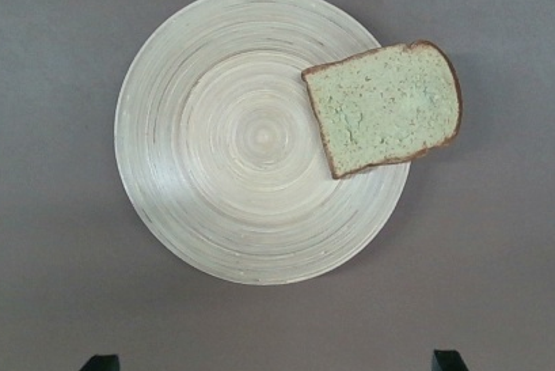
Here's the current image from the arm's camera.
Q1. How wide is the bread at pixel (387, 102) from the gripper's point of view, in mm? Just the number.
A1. 141

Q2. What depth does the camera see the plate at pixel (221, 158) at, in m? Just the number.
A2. 0.565

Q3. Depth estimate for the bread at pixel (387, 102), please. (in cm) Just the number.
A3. 50.1

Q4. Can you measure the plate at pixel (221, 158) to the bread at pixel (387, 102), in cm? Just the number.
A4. 18.8

